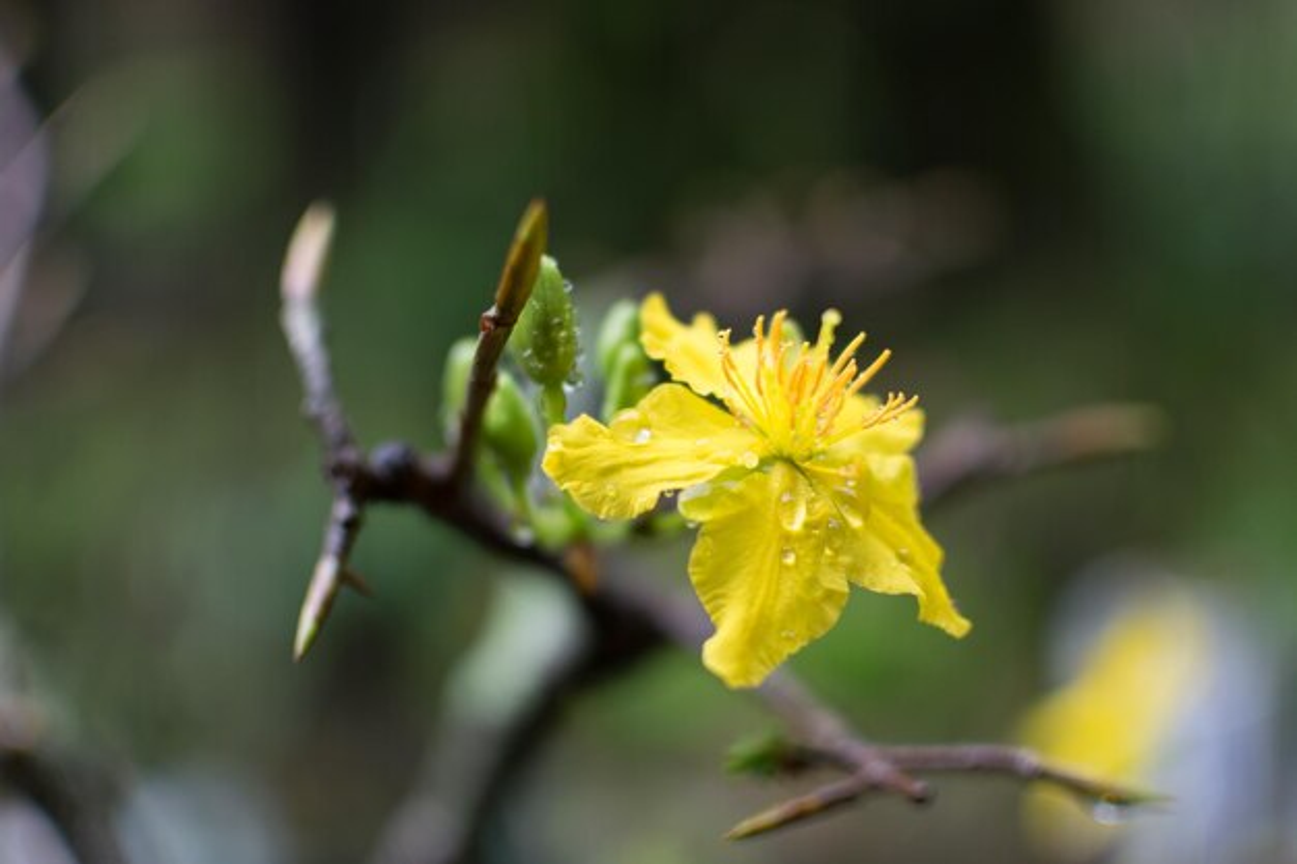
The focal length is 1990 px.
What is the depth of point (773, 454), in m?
0.17
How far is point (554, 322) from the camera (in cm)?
17.0
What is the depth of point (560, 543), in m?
0.19
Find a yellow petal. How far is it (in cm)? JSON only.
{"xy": [647, 452], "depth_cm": 16.8}
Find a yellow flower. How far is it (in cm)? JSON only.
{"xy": [765, 481], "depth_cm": 17.2}
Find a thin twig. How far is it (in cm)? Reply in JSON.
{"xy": [322, 419], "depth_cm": 17.8}
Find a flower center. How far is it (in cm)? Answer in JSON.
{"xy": [802, 388], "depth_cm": 17.7}
